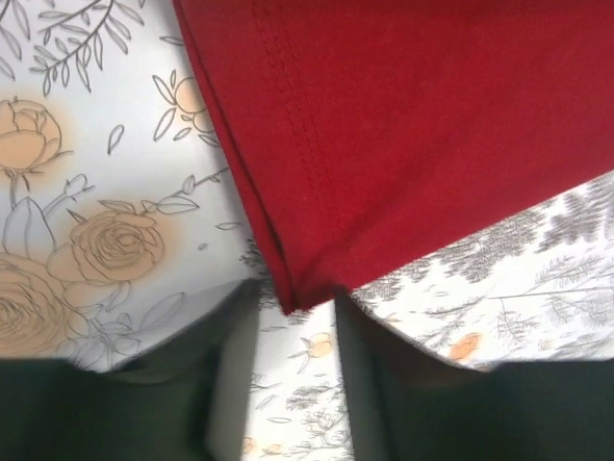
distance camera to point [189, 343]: 8.7 cm.
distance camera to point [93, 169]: 11.2 cm.
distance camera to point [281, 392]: 18.9 cm.
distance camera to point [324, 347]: 18.3 cm.
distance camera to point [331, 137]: 12.9 cm.
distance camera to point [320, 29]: 11.3 cm.
